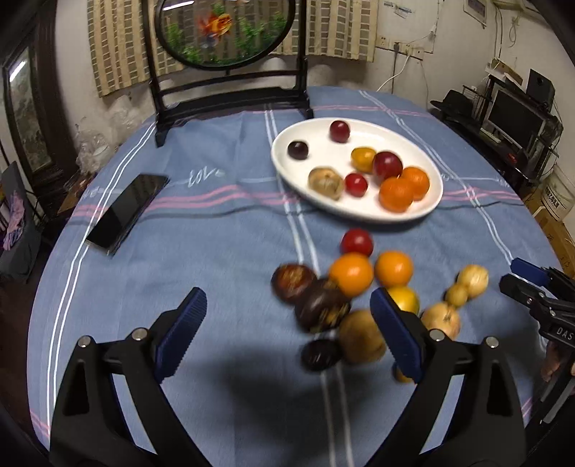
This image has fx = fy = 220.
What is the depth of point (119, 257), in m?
0.211
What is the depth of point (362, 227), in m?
0.241
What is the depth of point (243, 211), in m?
0.250
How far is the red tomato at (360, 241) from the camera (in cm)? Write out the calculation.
Actual size ≈ 3.1 cm
Opposite edges: (341, 240), (373, 243)
Size in the image = √((373 - 341)² + (243 - 240)²) = 32 px
Depth = focal length × actual size / size in the image = 220 × 3.1 / 32 = 21.3 cm
